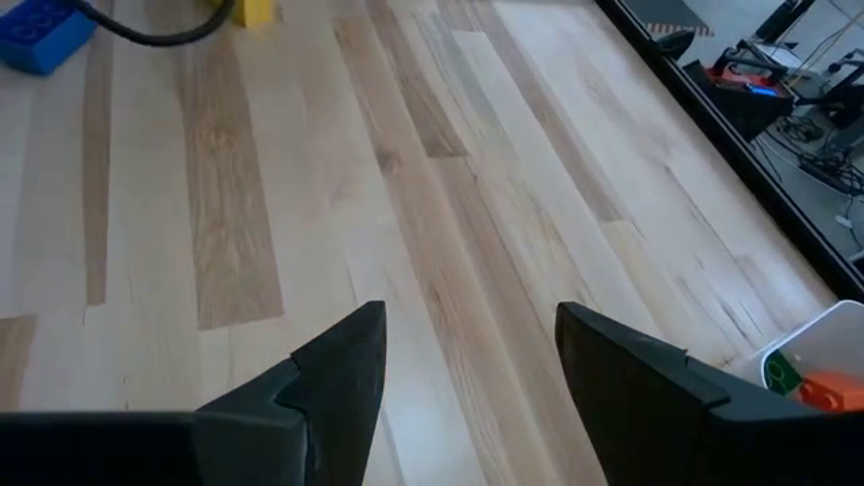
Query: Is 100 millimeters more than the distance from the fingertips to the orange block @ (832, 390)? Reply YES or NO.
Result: NO.
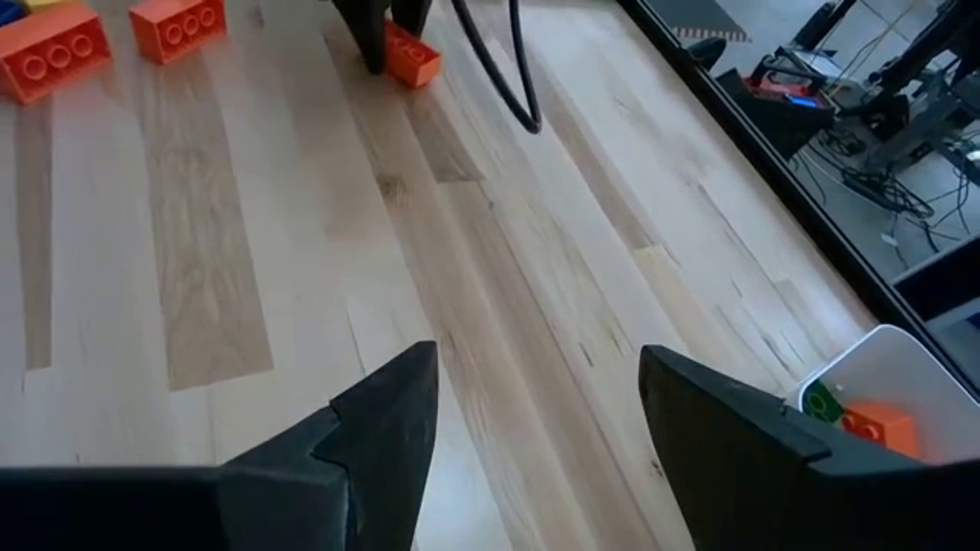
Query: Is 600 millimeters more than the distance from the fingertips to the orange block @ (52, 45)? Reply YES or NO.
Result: YES.
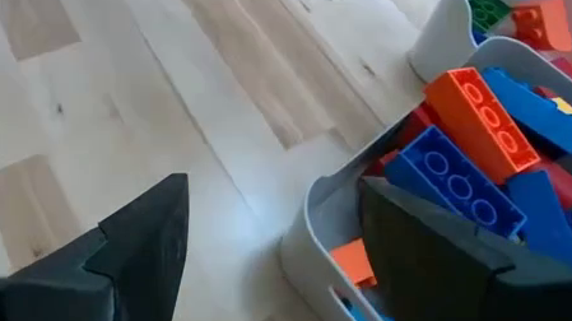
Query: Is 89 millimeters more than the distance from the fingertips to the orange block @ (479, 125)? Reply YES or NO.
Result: NO.
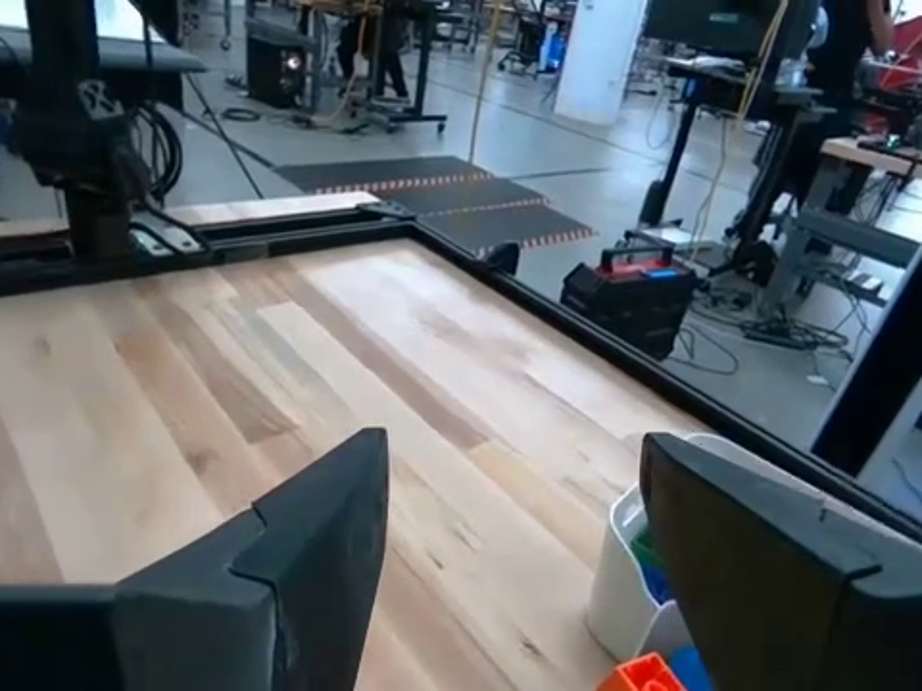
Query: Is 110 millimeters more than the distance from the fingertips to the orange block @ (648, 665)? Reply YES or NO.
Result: NO.
